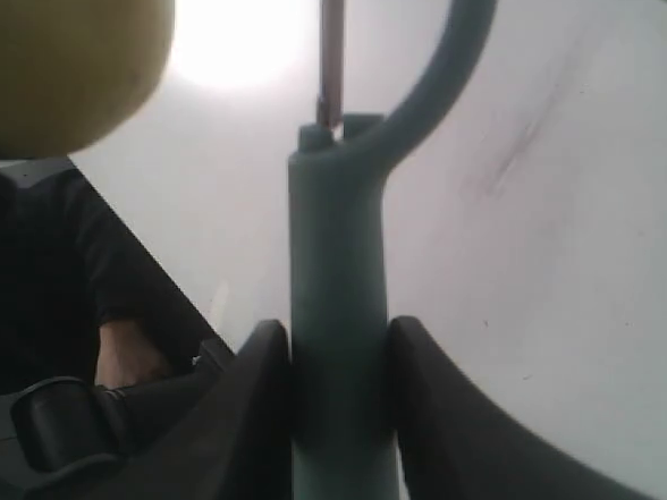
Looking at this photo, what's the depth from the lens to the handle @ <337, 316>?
10.4 centimetres

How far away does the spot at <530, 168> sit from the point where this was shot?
25.9 centimetres

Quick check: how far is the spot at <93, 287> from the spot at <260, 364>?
61.4 centimetres

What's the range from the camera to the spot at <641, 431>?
22.7 centimetres

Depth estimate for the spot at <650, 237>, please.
22.5 centimetres

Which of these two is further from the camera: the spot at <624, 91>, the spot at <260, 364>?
the spot at <624, 91>

